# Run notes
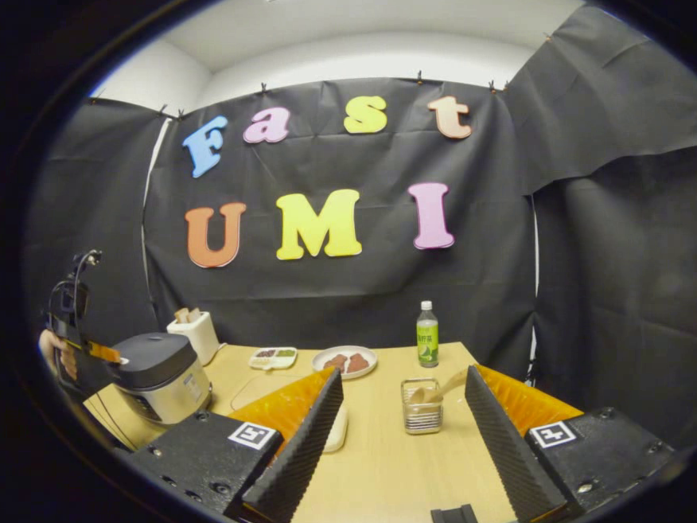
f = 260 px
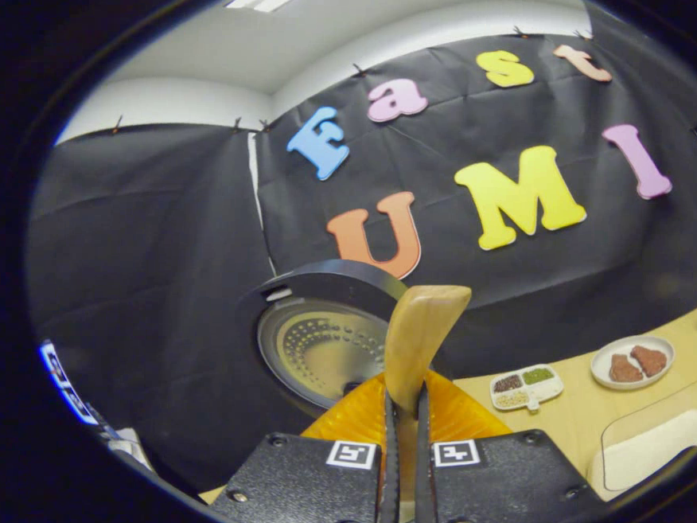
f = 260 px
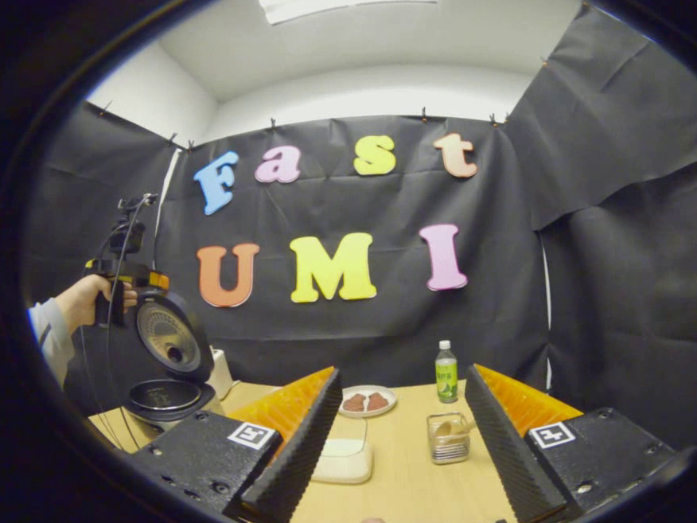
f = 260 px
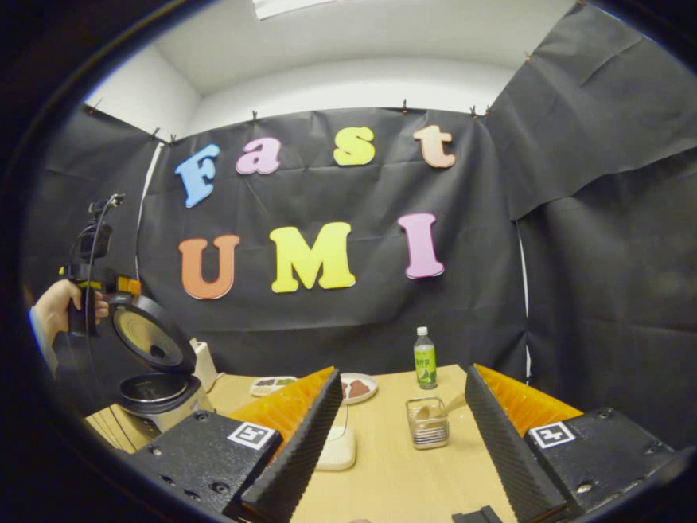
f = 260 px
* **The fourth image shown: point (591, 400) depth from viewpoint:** 40.9 centimetres
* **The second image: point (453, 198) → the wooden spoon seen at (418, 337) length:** 71.1 centimetres
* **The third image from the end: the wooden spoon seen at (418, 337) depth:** 9.6 centimetres
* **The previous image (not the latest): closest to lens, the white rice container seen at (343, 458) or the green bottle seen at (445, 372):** The white rice container
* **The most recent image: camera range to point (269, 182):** 109.8 centimetres
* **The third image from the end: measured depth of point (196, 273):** 76.4 centimetres
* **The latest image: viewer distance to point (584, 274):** 53.2 centimetres
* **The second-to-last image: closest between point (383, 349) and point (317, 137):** Point (383, 349)
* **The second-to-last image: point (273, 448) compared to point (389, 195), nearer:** Point (273, 448)
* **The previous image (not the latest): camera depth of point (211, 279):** 105.6 centimetres
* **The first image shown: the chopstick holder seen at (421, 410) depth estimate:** 37.0 centimetres
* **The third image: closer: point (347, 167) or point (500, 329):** Point (500, 329)
